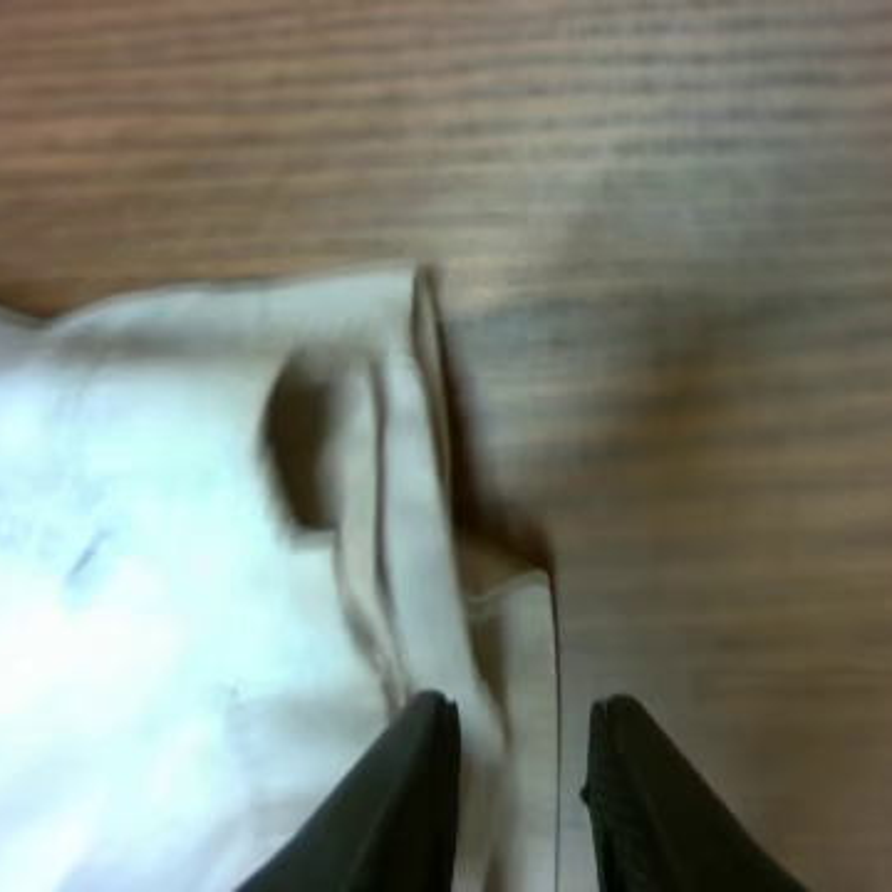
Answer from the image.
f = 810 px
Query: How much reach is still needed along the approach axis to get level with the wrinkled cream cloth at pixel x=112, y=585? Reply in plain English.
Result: Measured along the approach axis, the fingertips are short of the wrinkled cream cloth at pixel x=112, y=585 by 6.1 centimeters.
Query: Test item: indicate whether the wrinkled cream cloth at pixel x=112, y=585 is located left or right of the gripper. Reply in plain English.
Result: Measured against the claw, the wrinkled cream cloth at pixel x=112, y=585 lies left.
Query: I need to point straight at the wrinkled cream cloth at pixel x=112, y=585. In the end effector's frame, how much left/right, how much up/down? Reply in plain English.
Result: Aligning the claw with the wrinkled cream cloth at pixel x=112, y=585 in gripper coordinates takes 8.2 centimeters left and 2.1 centimeters down.
